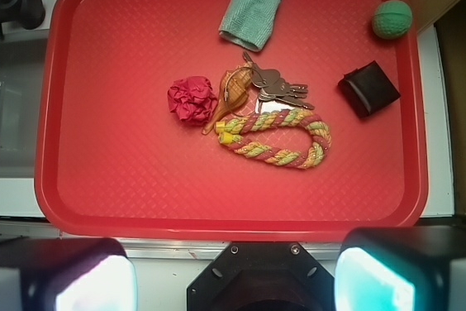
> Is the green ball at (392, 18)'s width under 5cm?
Yes
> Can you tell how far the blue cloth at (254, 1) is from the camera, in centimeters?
Close to 28.7cm.
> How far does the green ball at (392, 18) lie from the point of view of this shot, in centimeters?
The camera is 26.4cm from the green ball at (392, 18).
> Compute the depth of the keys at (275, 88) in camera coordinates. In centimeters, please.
Approximately 29.1cm.
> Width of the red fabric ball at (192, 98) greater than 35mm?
Yes
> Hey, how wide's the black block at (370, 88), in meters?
Just about 0.046m.
